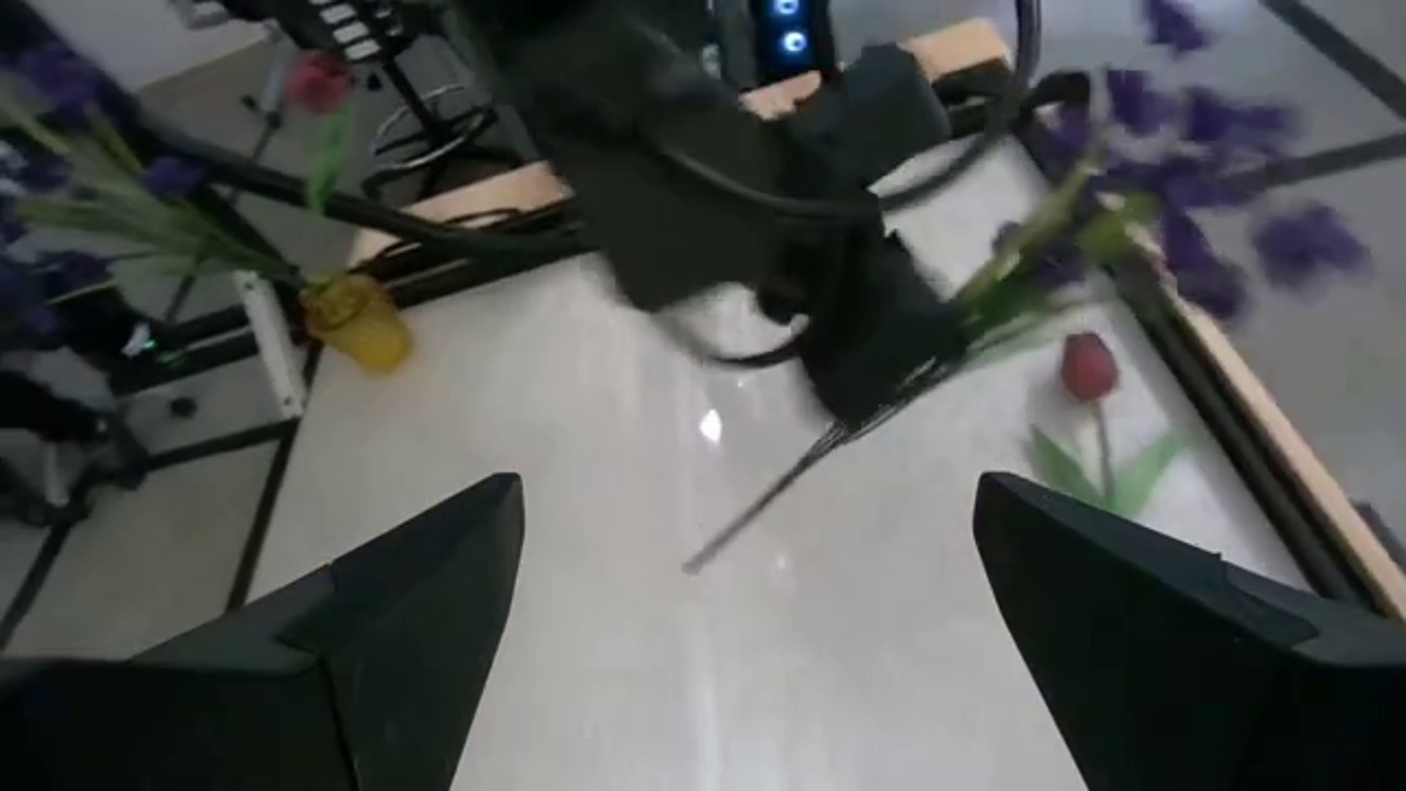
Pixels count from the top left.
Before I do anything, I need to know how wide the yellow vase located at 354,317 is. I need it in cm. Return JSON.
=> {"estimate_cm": 7.3}
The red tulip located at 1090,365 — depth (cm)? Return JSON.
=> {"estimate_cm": 45.9}
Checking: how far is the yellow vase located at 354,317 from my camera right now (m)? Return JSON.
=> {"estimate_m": 0.679}
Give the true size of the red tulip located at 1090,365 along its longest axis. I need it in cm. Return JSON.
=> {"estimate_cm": 4.5}
